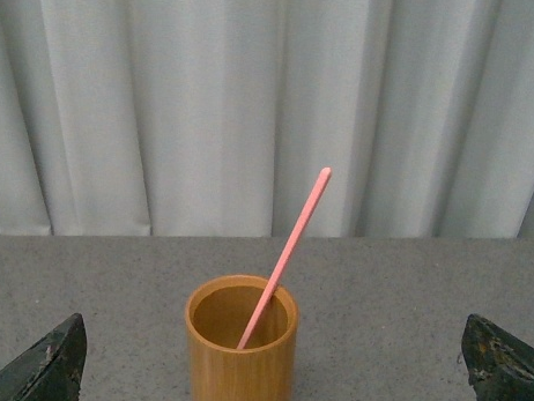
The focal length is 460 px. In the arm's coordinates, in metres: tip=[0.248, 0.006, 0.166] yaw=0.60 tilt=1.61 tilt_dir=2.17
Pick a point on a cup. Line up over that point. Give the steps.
Cup: at (240, 387)
Going straight down, the gripper lands: below the picture
Error right in the picture ≈ -0.004 m
Error up in the picture ≈ 0.143 m
Picture right, in the arm's axes = (cos(yaw), sin(yaw)) = (cos(0.60), sin(0.60)) = (0.825, 0.565)
Picture up, in the arm's axes = (-sin(yaw), cos(yaw)) = (-0.565, 0.825)
Move = error right · picture right + error up · picture up = -0.004 · (0.825, 0.565) + 0.143 · (-0.565, 0.825) = (-0.084, 0.116) m
Target = tip + move = (0.248, 0.006) + (-0.084, 0.116) = (0.164, 0.122) m
Length of the move = √((-0.084)² + 0.116²) = 0.143 m
Lined up to begin with (within 0.02 m)? 0.143 ≥ 0.02, so no
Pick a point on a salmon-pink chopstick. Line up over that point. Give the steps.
Salmon-pink chopstick: at (325, 173)
Going straight down, the gripper lands: below the picture
Error right in the picture ≈ 0.060 m
Error up in the picture ≈ 0.227 m
Picture right, in the arm's axes = (cos(yaw), sin(yaw)) = (cos(0.60), sin(0.60)) = (0.825, 0.565)
Picture up, in the arm's axes = (-sin(yaw), cos(yaw)) = (-0.565, 0.825)
Move = error right · picture right + error up · picture up = 0.060 · (0.825, 0.565) + 0.227 · (-0.565, 0.825) = (-0.079, 0.221) m
Target = tip + move = (0.248, 0.006) + (-0.079, 0.221) = (0.169, 0.227) m
Length of the move = √((-0.079)² + 0.221²) = 0.235 m
Lined up to begin with (within 0.02 m)? 0.235 ≥ 0.02, so no
